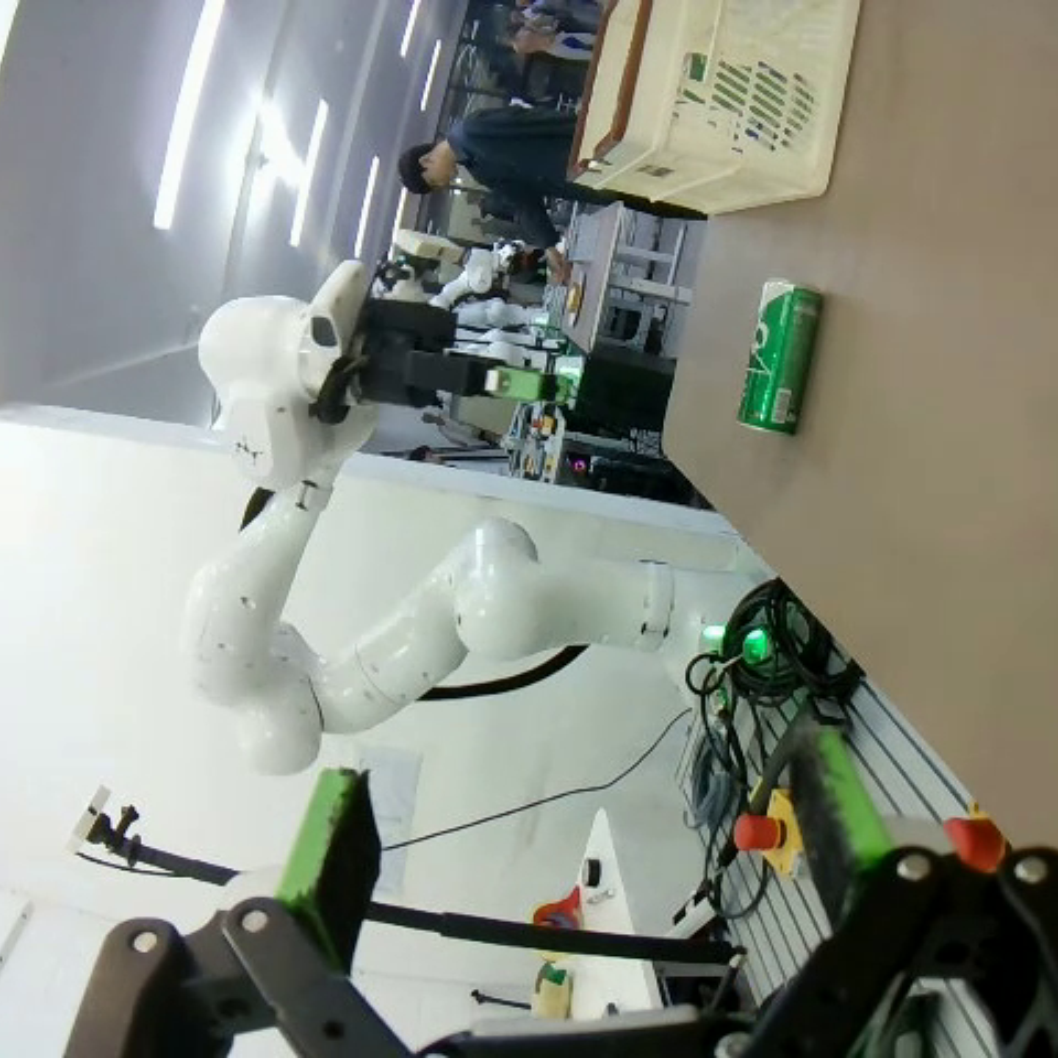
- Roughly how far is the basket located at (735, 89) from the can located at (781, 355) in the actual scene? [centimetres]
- 24.9 centimeters
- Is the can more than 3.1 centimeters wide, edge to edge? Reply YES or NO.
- YES
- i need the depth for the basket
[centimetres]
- 62.1 centimeters
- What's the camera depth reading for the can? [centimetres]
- 65.7 centimeters
